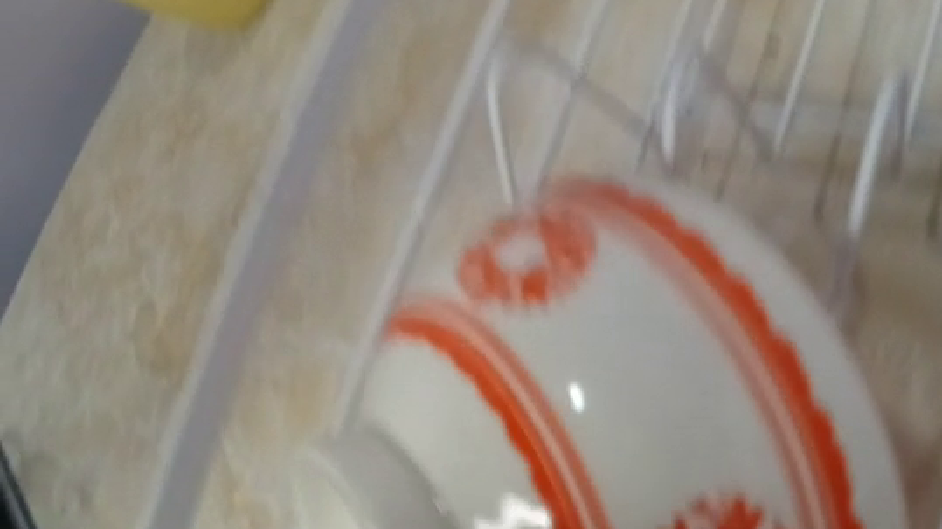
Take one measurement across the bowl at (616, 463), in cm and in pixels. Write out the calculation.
Actual size ≈ 7.6 cm
Edges: (353, 427), (881, 427)
Size in the image = 881 - 353 = 528 px
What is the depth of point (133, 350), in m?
0.408
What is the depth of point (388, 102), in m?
0.347
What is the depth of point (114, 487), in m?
0.382
